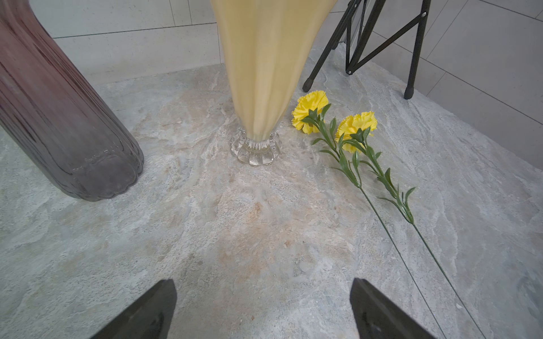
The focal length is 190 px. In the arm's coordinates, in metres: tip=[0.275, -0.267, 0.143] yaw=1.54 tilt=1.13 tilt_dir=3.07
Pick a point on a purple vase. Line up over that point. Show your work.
Purple vase: at (58, 117)
Going straight down, the gripper lands at: (252, 309)
Gap right in the image ≈ -0.185 m
Gap up in the image ≈ 0.125 m
Image right, in the arm's axes = (cos(yaw), sin(yaw)) = (cos(1.54), sin(1.54)) = (0.031, 1.000)
Image up, in the arm's axes = (-sin(yaw), cos(yaw)) = (-1.000, 0.031)
Move = gap right × image right + gap up × image up = -0.185 × (0.031, 1.000) + 0.125 × (-1.000, 0.031) = (-0.131, -0.181) m
Goal = tip + move = (0.275, -0.267) + (-0.131, -0.181) = (0.144, -0.448) m
Length of the move = √((-0.131)² + (-0.181)²) = 0.223 m
Lined up before moving (within 0.02 m)? 0.223 ≥ 0.02, so no
